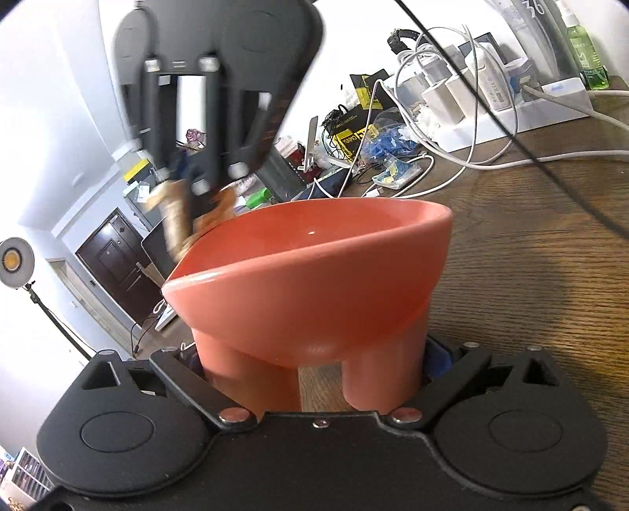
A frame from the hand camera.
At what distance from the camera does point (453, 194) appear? 26.6 centimeters
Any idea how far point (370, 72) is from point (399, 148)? 23.8 centimeters
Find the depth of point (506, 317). 13.2 centimeters
